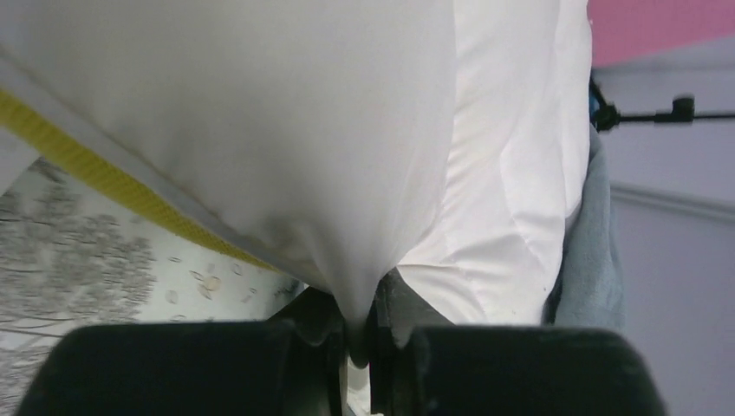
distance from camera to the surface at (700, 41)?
34.0 cm

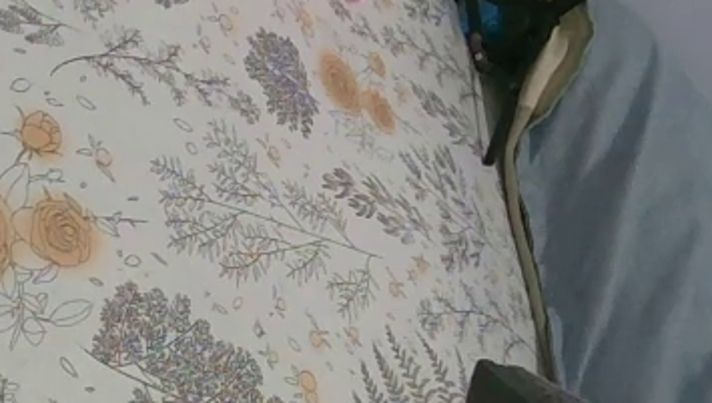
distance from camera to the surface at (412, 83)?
60.7 cm

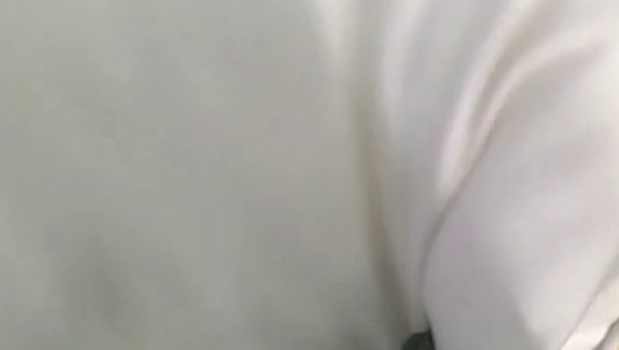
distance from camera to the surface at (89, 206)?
15.9 cm

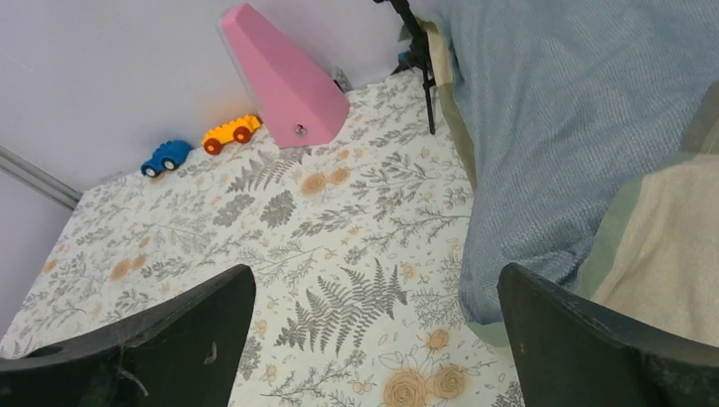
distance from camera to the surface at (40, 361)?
6.7 cm

